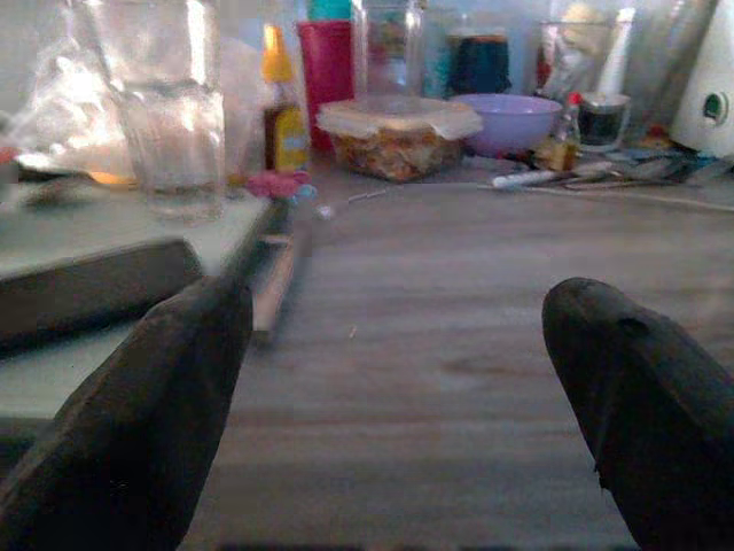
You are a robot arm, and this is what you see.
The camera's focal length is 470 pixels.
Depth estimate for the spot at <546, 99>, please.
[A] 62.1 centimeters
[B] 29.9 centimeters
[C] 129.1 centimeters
A
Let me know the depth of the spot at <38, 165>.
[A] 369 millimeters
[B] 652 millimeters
A
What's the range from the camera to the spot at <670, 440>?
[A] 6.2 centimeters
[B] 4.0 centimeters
A
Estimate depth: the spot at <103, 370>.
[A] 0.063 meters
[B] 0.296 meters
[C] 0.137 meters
A
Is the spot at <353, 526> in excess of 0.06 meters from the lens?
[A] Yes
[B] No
A
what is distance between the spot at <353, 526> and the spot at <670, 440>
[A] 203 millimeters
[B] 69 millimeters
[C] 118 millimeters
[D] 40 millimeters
C
